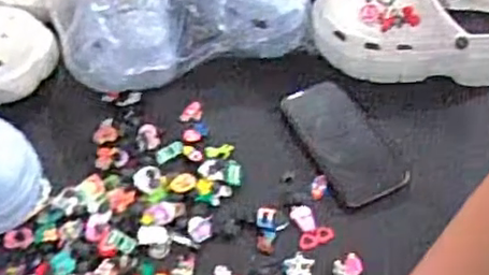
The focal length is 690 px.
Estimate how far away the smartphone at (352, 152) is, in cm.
77.7
